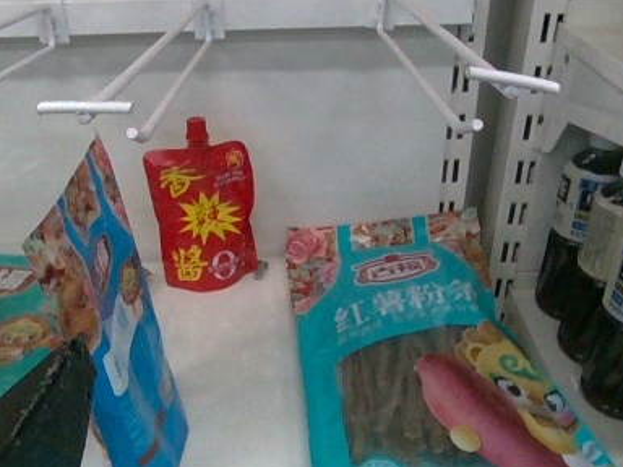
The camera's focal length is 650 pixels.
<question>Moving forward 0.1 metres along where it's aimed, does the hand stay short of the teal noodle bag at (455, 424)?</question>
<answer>yes</answer>
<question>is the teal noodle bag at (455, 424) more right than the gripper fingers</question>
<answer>yes</answer>
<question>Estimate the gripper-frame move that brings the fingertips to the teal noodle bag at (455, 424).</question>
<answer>0.100 metres to the right, 0.273 metres down, 0.230 metres forward</answer>
